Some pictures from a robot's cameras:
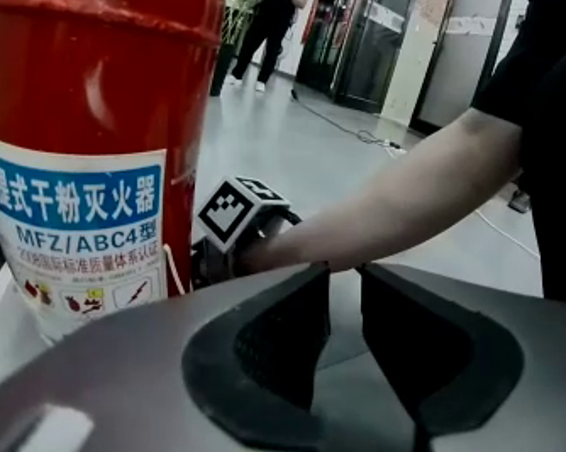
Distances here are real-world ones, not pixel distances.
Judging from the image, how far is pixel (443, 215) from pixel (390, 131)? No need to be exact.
Approximately 2.3 m
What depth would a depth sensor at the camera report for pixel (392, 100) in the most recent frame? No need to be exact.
Approximately 3.0 m
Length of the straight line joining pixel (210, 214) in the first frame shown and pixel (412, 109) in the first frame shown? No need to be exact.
Approximately 3.3 m
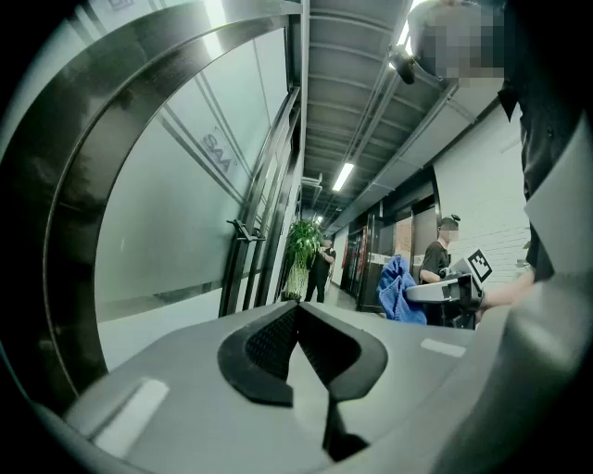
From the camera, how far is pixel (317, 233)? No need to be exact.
Approximately 2.3 m
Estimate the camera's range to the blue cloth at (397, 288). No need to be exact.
Approximately 0.2 m
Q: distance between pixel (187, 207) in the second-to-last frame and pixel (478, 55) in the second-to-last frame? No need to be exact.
Approximately 3.0 m
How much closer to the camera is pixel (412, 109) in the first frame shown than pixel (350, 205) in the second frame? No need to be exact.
1.4 m
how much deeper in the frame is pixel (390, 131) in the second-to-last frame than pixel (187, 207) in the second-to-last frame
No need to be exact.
Approximately 2.0 m
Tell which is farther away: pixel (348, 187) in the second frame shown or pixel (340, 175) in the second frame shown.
Pixel (348, 187) in the second frame shown
